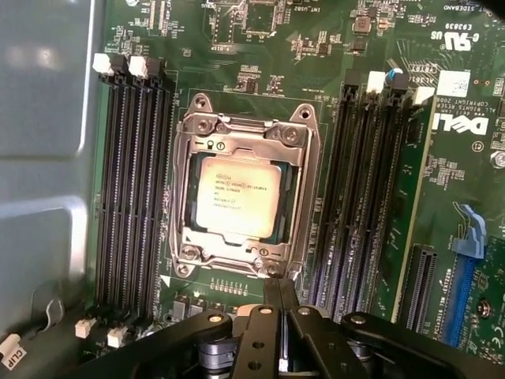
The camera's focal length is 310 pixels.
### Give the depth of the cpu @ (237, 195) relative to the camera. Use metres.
~0.160 m

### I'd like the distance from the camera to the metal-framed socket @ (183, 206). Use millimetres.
~168 mm

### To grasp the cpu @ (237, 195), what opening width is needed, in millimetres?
~43 mm

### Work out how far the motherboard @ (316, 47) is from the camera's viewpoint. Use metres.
~0.154 m

